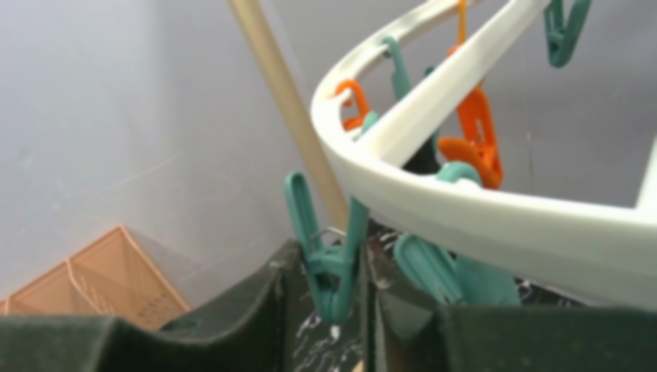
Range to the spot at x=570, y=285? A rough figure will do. Roughly 86 millimeters
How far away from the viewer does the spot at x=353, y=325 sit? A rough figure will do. Roughly 649 millimeters
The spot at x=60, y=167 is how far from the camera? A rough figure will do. Roughly 571 millimeters
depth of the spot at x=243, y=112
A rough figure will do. Roughly 701 millimeters
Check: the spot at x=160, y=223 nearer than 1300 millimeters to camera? Yes
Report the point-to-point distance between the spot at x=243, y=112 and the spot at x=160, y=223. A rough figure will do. Roughly 223 millimeters
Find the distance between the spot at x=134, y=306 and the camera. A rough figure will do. Roughly 645 millimeters
